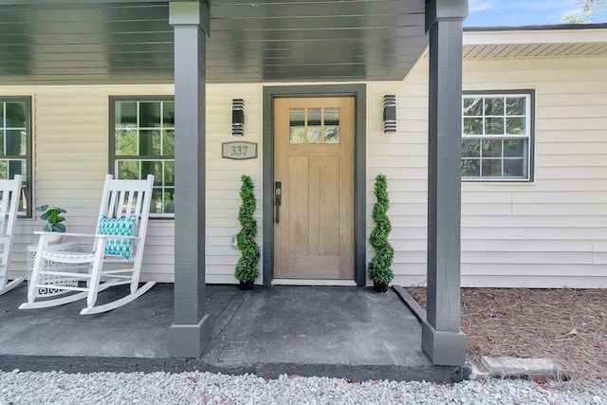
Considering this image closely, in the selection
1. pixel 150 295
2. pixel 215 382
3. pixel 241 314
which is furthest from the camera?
pixel 150 295

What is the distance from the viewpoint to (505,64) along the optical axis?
3.23 metres

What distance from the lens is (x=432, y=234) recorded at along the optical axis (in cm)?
190

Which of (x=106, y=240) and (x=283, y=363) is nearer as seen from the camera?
(x=283, y=363)

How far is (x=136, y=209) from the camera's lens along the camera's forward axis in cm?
303

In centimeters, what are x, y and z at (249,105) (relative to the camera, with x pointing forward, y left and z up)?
(340, 60, 108)

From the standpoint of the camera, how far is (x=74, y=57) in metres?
2.82

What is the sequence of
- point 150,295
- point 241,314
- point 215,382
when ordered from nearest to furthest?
point 215,382
point 241,314
point 150,295

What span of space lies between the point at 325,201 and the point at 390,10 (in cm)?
189

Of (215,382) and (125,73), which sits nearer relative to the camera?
(215,382)

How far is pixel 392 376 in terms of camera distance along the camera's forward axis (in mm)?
1792

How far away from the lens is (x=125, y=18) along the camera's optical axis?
7.23 feet

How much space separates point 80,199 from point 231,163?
181cm

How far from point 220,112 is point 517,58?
3.22 meters

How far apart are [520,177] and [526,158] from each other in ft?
0.68

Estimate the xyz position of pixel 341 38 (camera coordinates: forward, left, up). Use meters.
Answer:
(2.43, -0.31, 1.31)

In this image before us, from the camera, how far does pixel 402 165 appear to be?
10.9 ft

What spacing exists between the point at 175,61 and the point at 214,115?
159cm

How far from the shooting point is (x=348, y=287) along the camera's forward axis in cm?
327

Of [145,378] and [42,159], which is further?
[42,159]

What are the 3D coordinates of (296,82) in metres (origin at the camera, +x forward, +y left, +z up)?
(3.35, 0.08, 1.32)

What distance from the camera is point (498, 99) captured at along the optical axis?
3.30m

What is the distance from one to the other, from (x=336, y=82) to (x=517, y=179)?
87.1 inches
